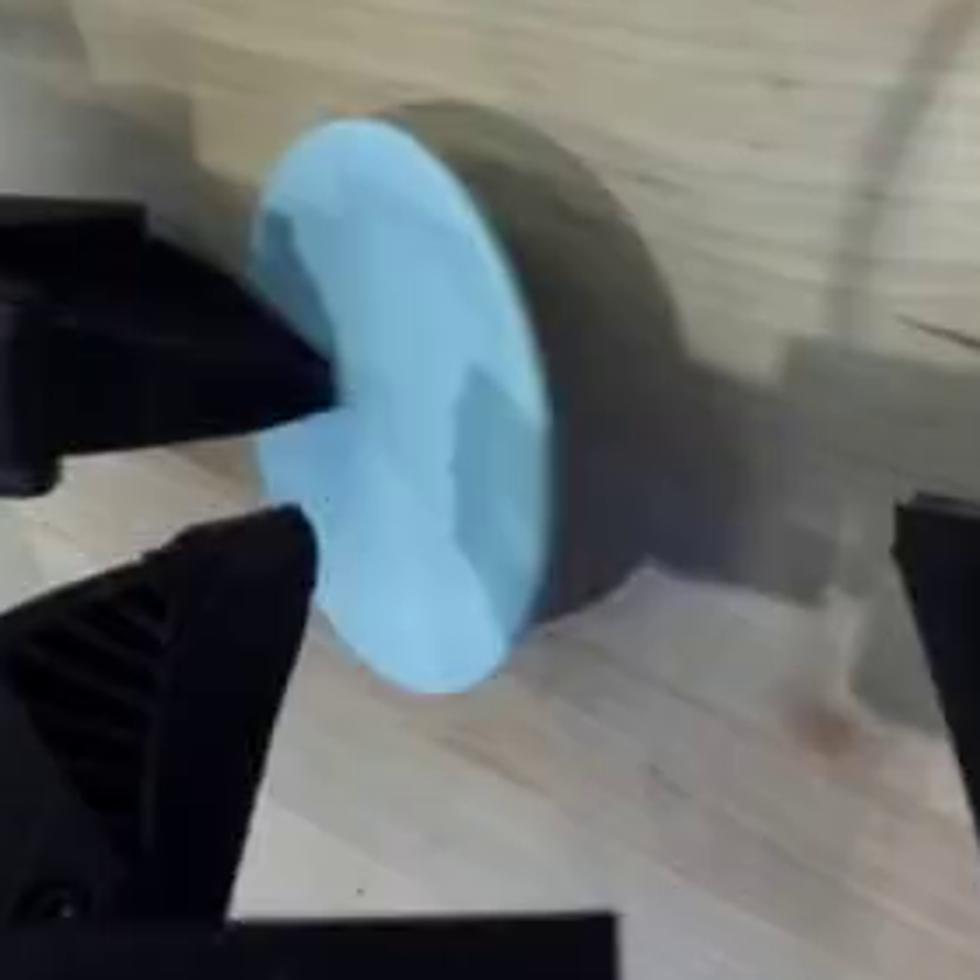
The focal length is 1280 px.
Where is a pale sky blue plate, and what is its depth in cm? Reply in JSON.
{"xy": [414, 470], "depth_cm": 25.7}
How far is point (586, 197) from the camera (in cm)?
24.5
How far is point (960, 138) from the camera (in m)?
0.21
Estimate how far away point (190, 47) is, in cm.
28.5
